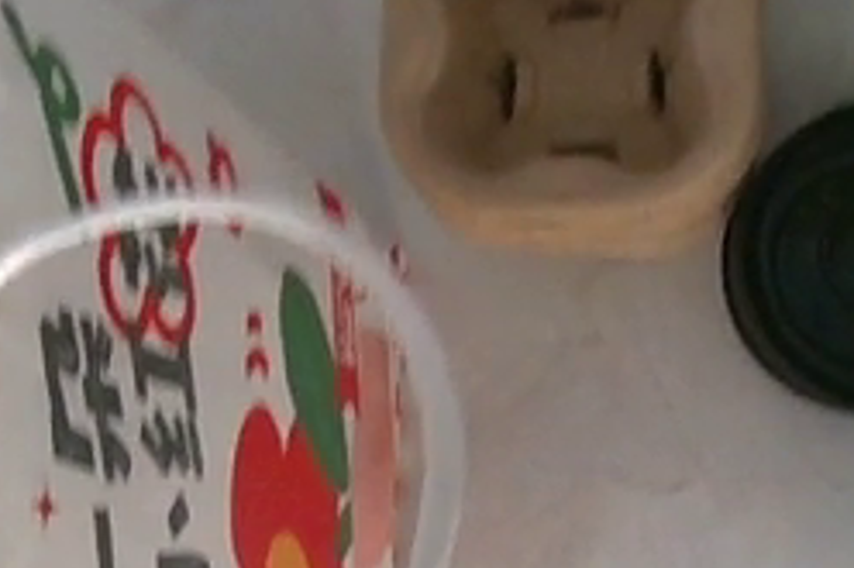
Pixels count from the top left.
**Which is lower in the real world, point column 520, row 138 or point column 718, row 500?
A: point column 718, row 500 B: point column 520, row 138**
A

